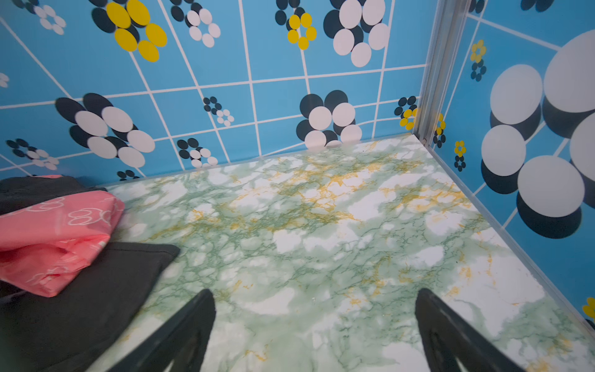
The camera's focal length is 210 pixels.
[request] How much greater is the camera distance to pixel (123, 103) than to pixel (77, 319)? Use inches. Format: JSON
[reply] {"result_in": 6.2}
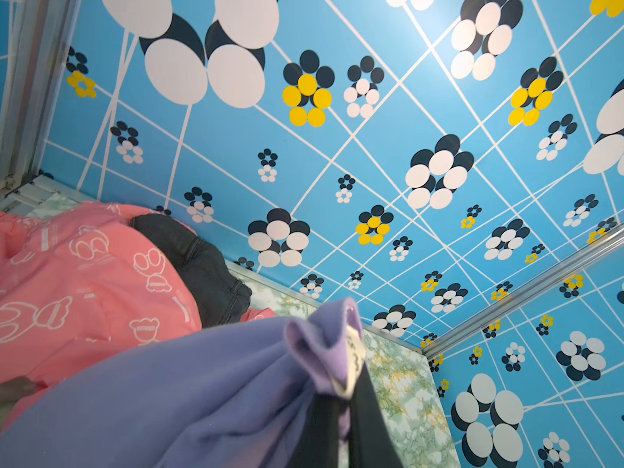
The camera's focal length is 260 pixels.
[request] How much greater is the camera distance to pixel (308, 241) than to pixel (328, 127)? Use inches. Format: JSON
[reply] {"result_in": 6.8}
